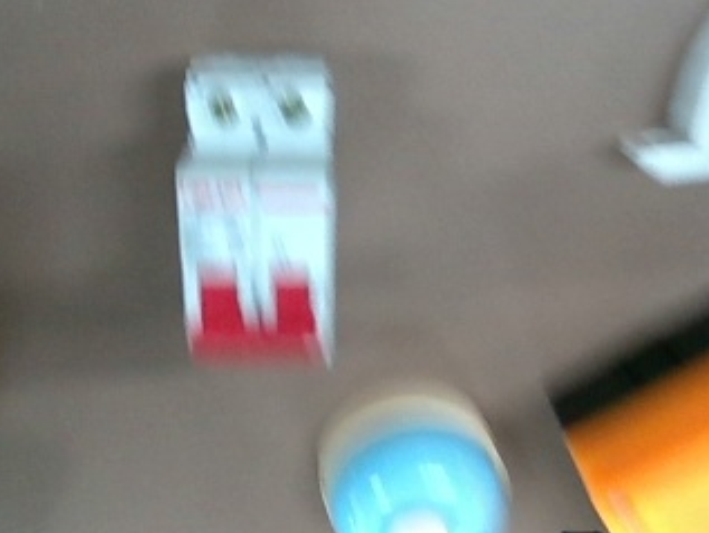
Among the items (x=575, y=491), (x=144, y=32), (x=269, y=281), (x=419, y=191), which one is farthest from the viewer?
(x=575, y=491)

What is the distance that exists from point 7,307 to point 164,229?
0.196 ft

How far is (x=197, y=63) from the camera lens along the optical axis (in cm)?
25.3

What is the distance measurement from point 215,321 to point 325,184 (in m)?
0.042

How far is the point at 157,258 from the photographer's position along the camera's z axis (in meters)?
0.278

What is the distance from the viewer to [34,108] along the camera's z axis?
10.10 inches

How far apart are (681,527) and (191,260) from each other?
0.159 m

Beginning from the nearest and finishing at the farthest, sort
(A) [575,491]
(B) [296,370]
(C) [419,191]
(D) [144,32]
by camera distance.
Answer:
(D) [144,32] < (C) [419,191] < (B) [296,370] < (A) [575,491]

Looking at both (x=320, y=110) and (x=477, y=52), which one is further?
(x=477, y=52)

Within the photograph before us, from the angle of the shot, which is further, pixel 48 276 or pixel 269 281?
pixel 48 276

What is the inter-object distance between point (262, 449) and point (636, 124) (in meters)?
0.167

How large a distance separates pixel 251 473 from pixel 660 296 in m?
0.156

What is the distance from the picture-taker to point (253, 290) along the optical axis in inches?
8.23

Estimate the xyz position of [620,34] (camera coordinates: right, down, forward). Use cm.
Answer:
(7.9, -6.9, 25.3)

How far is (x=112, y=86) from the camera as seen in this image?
10.03 inches

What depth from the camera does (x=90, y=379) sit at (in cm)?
29.6

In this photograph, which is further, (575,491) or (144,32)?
(575,491)

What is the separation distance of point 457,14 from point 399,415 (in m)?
0.131

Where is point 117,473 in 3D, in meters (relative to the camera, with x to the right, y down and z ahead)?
(-0.085, 0.074, 0.313)

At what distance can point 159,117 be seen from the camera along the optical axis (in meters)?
0.259

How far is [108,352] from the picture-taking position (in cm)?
29.2

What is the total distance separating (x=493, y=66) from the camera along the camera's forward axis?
0.838 feet

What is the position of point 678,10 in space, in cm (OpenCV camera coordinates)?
(9.5, -7.5, 25.0)
